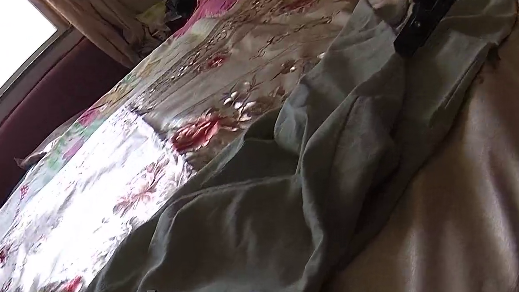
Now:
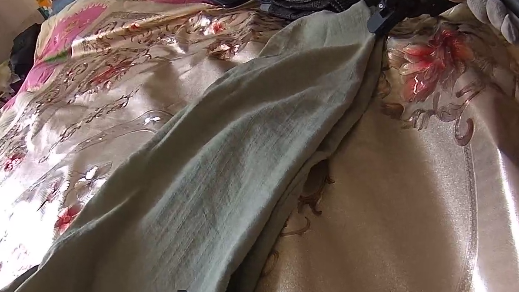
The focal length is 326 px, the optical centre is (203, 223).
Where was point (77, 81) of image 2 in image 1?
[267, 7]
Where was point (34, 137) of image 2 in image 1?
[235, 44]
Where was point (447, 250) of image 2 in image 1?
out of view
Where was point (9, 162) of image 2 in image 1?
[212, 62]
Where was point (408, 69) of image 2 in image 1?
out of view
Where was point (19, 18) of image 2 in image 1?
out of view
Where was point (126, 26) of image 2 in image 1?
out of view
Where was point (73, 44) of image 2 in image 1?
out of view
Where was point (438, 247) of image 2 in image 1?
out of view
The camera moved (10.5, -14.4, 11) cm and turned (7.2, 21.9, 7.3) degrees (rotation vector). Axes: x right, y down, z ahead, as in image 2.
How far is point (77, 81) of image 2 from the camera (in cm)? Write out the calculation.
Match in image 1: (267, 7)
Lens distortion: too large to triangulate
Estimated depth ≈ 65.4 cm
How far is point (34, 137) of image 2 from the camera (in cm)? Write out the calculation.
Match in image 1: (235, 44)
Lens distortion: too large to triangulate
Estimated depth ≈ 57.0 cm
